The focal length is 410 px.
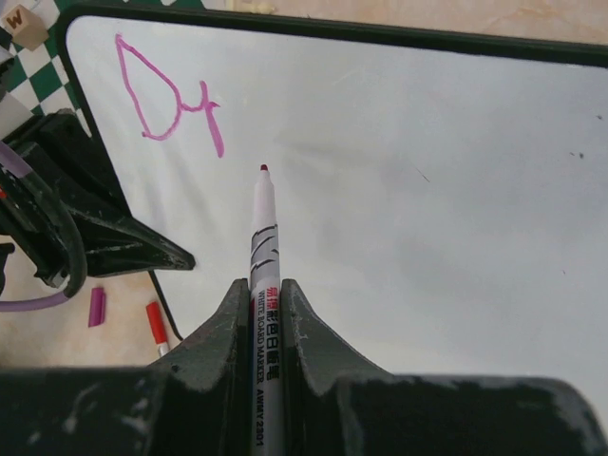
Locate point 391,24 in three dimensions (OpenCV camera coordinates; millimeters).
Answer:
(81, -189, 385)

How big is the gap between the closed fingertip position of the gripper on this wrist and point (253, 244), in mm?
17

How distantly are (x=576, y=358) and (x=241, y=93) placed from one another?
23.4 cm

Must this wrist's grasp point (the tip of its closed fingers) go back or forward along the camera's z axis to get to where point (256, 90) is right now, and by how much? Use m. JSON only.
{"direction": "forward", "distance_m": 0.022}

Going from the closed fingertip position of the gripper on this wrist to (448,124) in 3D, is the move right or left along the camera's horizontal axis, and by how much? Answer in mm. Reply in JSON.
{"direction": "right", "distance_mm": 68}

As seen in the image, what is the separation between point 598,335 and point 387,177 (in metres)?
0.147

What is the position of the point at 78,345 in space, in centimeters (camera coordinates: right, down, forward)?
(-24.6, 12.8, 43.1)

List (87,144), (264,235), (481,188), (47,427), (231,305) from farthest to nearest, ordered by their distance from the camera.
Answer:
(87,144) > (481,188) > (264,235) > (231,305) > (47,427)

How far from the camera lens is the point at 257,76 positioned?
0.542 ft

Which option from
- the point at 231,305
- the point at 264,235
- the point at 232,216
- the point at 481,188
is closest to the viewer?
the point at 231,305

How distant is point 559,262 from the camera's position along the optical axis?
194 millimetres

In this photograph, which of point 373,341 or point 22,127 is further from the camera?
point 373,341

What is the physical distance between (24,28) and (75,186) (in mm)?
326

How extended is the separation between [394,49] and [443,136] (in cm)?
4.0

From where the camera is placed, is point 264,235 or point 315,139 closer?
point 264,235

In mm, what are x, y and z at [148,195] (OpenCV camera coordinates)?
(-93, -20, 241)

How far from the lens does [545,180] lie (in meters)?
0.167

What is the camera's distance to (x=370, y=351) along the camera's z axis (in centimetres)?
29.9

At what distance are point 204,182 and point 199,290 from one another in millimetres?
111

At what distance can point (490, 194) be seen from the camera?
0.178 m

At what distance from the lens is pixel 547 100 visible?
0.145 m

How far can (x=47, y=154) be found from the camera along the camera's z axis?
239mm

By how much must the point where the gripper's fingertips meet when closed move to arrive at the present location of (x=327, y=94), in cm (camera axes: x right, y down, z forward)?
(2.2, -7.4, 1.6)

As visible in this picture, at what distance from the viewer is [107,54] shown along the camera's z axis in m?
0.175

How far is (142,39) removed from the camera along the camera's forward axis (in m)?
0.166

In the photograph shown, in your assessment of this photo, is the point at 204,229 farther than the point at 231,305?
Yes

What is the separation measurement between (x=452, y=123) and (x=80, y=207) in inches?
8.29
